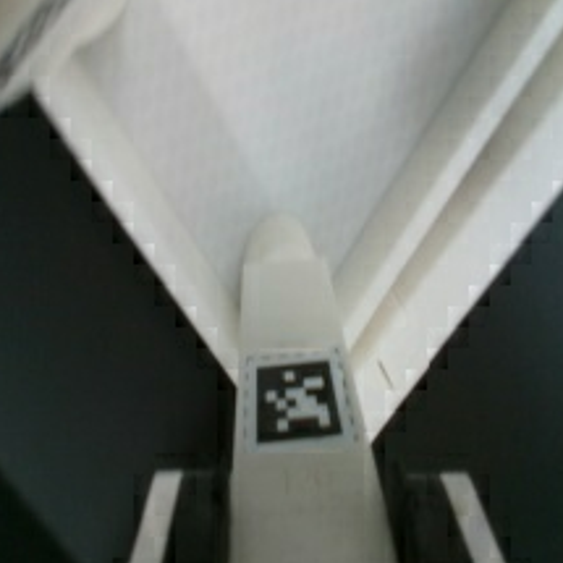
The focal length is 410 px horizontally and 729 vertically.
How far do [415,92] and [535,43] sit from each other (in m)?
0.044

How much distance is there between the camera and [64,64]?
14.8 cm

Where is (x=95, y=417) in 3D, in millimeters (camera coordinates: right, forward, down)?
(-86, 193, 36)

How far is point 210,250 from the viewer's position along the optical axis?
0.591 feet

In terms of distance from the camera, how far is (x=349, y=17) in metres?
0.166

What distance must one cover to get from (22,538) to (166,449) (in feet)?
0.244

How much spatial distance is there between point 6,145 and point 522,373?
0.809 feet

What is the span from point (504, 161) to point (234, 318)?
4.47 inches

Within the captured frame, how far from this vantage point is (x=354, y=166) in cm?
17.9

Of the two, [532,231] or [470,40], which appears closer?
[470,40]

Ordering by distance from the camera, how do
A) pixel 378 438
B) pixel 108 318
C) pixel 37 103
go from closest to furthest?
pixel 37 103 → pixel 108 318 → pixel 378 438

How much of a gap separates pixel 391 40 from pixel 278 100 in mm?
48

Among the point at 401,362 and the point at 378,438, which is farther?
the point at 378,438

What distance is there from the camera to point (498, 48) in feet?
0.543

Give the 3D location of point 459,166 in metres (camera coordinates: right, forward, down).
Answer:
(0.070, 0.162, -0.025)

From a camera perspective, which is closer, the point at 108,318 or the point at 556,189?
the point at 556,189

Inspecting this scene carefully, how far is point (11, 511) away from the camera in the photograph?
0.651 ft

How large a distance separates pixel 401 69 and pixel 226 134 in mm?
75

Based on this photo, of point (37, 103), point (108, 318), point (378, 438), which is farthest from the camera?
point (378, 438)

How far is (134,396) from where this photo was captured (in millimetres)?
193

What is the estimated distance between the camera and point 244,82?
166 mm

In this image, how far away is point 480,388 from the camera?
0.215 metres

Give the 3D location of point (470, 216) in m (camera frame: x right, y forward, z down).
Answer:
(0.074, 0.162, -0.014)
